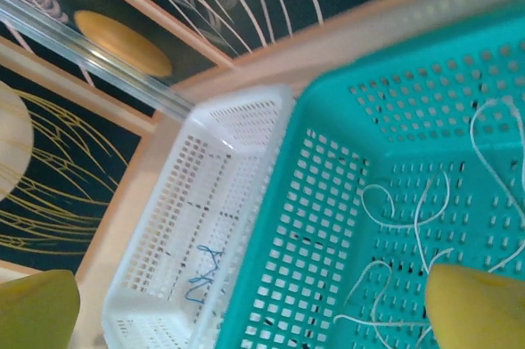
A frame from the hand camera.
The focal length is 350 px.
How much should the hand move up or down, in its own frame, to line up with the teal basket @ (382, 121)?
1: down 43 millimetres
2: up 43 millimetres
1
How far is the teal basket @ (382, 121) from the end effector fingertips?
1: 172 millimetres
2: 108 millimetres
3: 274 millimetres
3
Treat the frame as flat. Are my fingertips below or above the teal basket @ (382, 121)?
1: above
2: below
2
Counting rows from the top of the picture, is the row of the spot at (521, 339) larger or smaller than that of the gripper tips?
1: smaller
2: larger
2
